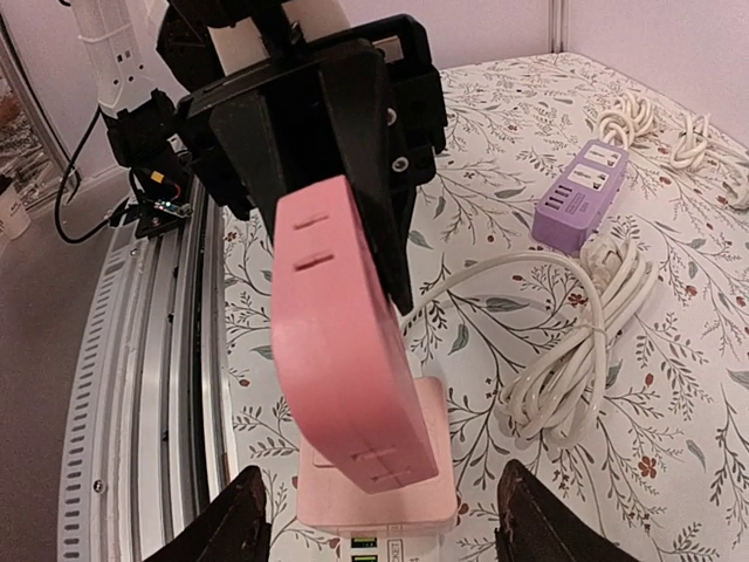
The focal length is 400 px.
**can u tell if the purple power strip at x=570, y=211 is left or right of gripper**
Right

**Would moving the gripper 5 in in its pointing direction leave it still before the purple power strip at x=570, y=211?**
Yep

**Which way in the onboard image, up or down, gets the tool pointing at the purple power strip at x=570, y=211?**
Up

